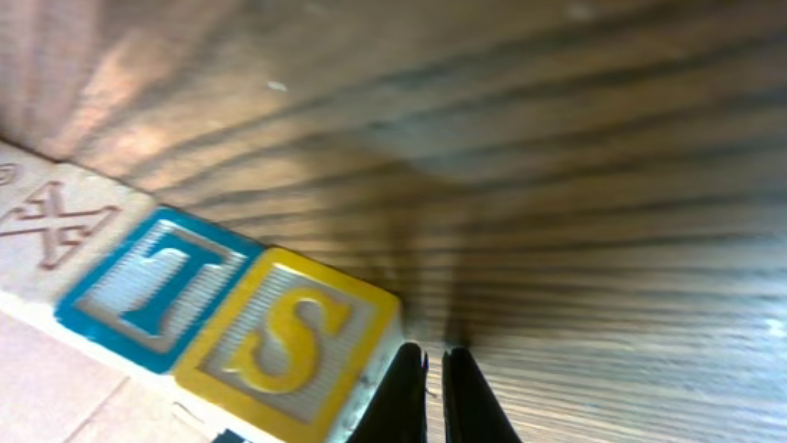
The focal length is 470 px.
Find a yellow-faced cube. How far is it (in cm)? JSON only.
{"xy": [287, 357], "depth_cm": 8.0}
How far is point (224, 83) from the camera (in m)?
0.062
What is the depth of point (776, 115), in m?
0.036
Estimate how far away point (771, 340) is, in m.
0.055
